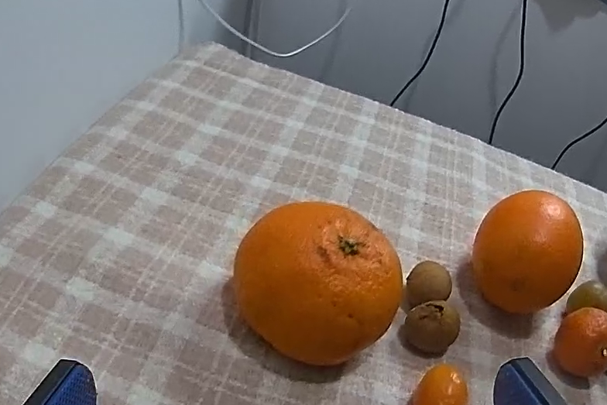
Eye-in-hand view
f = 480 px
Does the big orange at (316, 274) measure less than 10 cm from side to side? yes
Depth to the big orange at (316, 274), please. It's 18.0 cm away.
